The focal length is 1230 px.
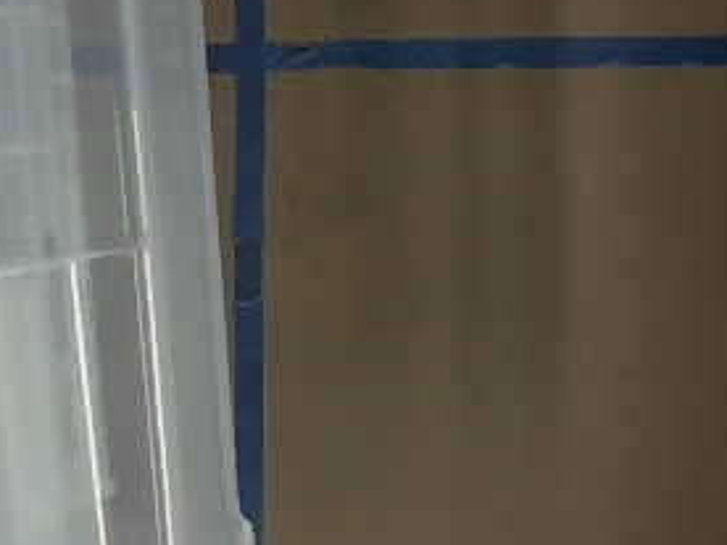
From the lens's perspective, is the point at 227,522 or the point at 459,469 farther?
the point at 459,469

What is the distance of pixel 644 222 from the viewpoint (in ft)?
1.443

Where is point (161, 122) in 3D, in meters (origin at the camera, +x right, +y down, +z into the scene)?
(-0.041, -0.031, 0.249)

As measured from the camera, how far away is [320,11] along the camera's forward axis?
0.414 meters

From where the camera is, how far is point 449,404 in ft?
1.456

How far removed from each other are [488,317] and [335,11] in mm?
118

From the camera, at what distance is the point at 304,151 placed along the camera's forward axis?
42.2 cm

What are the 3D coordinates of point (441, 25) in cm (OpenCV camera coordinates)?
(2.5, -8.2, 42.0)

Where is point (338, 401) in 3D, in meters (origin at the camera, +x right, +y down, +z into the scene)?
(-0.009, 0.046, 0.439)

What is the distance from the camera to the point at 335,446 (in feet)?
1.449

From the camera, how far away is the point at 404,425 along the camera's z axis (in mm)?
443

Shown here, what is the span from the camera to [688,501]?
46.0cm

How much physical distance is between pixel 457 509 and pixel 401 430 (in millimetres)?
37

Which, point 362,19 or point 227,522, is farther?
point 362,19

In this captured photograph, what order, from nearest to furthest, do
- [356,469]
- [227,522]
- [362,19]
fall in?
[227,522]
[362,19]
[356,469]

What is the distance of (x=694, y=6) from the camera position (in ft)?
1.406

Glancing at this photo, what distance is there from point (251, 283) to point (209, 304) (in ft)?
0.561

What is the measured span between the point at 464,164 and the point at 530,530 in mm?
136

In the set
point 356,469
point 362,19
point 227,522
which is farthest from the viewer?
point 356,469

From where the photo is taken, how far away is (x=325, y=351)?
435 mm

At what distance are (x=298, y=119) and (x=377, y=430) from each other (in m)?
0.114

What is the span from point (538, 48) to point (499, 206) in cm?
5.4
